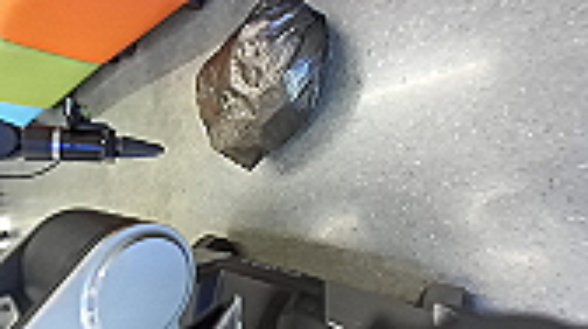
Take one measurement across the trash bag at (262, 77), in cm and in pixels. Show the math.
Physical span: about 23.2 cm
Opposite edges: (226, 45), (307, 117)
Apparent span = sqrt((307 - 226)^2 + (117 - 45)^2) = 108 px
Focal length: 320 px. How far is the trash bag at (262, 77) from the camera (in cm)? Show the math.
Distance from the camera = focal length * physical span / apparent span = 320 * 23.2 / 108 = 68.7 cm
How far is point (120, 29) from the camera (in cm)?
101.8
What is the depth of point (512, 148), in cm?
53.4
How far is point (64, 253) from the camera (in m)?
0.287
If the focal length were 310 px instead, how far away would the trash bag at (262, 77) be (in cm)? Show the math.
Distance from the camera = focal length * physical span / apparent span = 310 * 23.2 / 108 = 66.6 cm
